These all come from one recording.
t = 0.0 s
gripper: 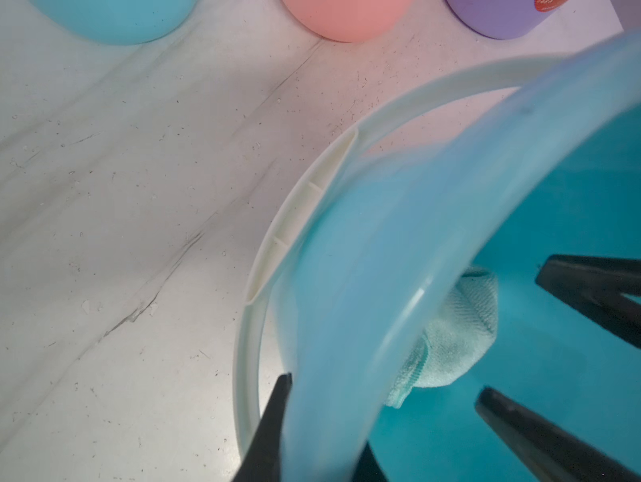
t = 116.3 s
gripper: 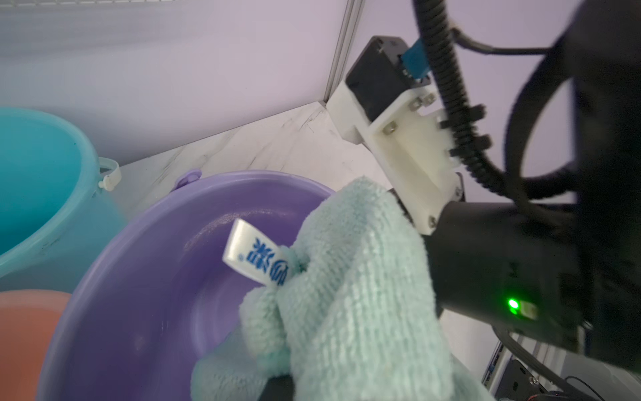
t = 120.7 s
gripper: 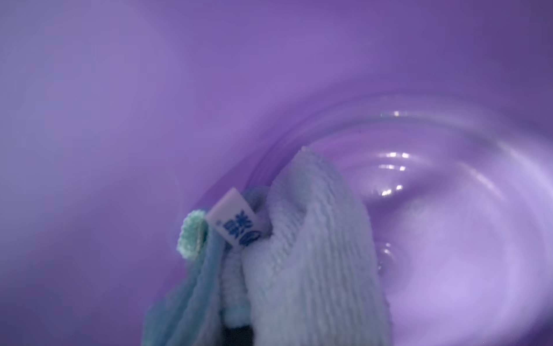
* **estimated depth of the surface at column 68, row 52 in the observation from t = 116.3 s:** 0.317 m
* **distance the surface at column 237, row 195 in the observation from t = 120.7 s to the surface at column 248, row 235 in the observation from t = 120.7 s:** 0.016 m
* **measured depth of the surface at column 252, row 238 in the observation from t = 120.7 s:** 0.078 m
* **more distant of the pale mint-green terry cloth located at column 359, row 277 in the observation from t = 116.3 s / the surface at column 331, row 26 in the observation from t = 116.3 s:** The surface at column 331, row 26 in the observation from t = 116.3 s
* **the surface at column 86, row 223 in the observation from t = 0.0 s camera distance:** 0.241 m
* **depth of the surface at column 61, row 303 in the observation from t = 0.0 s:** 0.230 m
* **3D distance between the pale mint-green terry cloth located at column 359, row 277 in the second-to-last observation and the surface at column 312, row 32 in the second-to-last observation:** 0.663 m
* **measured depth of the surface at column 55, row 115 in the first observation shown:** 0.249 m
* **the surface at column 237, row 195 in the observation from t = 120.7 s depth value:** 0.076 m
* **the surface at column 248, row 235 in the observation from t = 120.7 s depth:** 0.078 m
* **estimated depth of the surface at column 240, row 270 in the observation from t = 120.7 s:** 0.074 m
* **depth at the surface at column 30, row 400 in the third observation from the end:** 0.217 m
